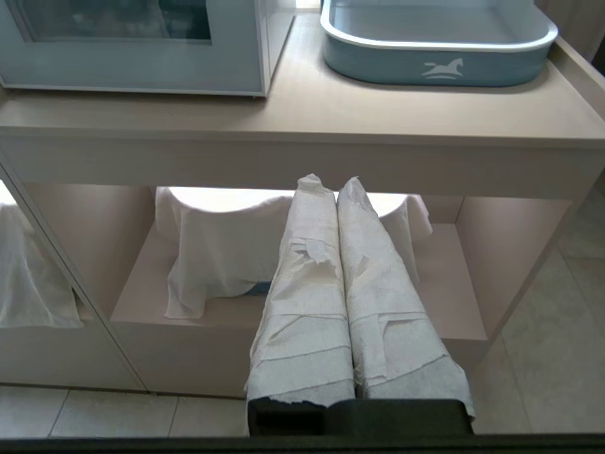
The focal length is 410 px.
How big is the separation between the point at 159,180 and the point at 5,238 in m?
0.50

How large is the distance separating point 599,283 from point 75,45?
1.69 metres

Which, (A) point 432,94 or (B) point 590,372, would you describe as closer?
(A) point 432,94

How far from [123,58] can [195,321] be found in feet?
1.84

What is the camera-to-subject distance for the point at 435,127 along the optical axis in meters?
0.52

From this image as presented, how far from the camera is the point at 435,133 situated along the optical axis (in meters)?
0.51

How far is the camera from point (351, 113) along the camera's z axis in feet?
1.78

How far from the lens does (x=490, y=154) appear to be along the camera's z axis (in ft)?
1.73

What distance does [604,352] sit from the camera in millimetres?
1279

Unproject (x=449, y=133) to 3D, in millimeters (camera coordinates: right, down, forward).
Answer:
(182, -116, 510)

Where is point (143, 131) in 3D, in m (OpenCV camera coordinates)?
(-0.204, -0.122, 0.522)

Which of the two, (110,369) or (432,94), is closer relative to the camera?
(432,94)

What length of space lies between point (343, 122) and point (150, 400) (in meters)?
1.03

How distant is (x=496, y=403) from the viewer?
1.17 meters

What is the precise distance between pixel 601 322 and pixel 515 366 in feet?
1.21

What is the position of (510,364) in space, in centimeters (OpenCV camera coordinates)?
(63.6, 42.1, 124.9)

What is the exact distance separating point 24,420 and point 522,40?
1.50 metres

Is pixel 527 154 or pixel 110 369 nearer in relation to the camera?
pixel 527 154

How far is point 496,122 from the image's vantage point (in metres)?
0.53

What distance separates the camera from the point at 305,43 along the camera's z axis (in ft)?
2.29

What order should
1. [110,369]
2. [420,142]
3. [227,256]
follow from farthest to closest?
[110,369] > [227,256] > [420,142]

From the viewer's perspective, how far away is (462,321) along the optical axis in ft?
2.93

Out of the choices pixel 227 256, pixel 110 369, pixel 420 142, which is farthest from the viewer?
pixel 110 369
